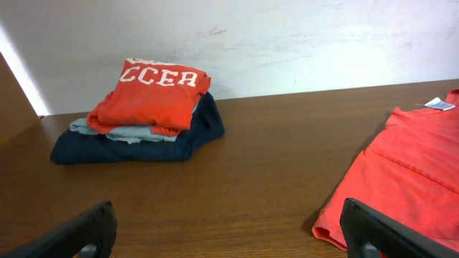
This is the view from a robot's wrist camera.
If you had to move the T-shirt near [402, 176] by hand to line it up with the gripper, which sideways direction in the image would you move it?
[a] left
[b] right
a
From the camera's view, to reach the T-shirt near [402, 176], which way must the navy garment near [80, 147] travel horizontally?
[a] left
[b] right
b
